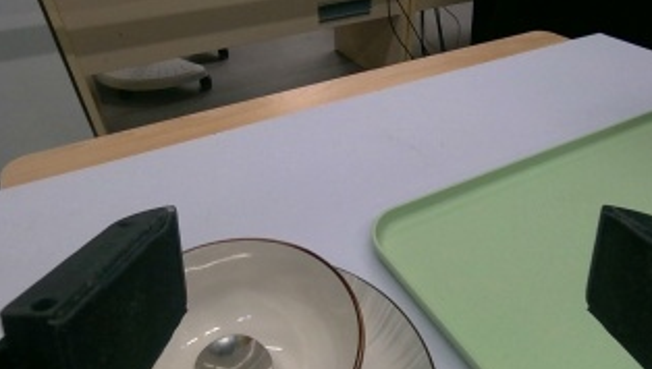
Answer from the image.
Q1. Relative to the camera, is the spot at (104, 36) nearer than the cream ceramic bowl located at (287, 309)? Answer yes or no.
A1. No.

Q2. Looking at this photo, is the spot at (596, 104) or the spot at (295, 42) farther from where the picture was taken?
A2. The spot at (295, 42).

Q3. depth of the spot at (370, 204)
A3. 0.358 m.

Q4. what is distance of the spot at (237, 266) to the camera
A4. 0.226 m.

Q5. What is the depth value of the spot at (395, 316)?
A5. 0.238 m.

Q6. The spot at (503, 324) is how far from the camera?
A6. 0.261 m.

